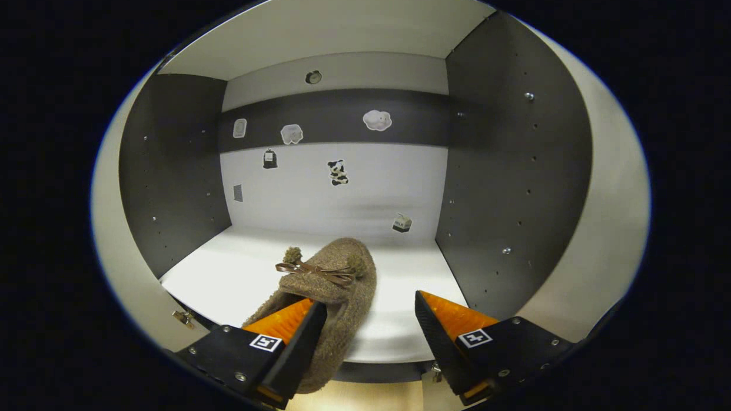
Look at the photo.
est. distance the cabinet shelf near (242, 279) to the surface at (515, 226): 0.373 meters
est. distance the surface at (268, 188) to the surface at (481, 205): 0.399 meters
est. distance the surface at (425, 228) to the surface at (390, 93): 0.318 meters
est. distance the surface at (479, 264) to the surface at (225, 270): 0.398 meters
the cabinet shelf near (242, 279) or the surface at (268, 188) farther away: the surface at (268, 188)
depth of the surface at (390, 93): 0.288 meters
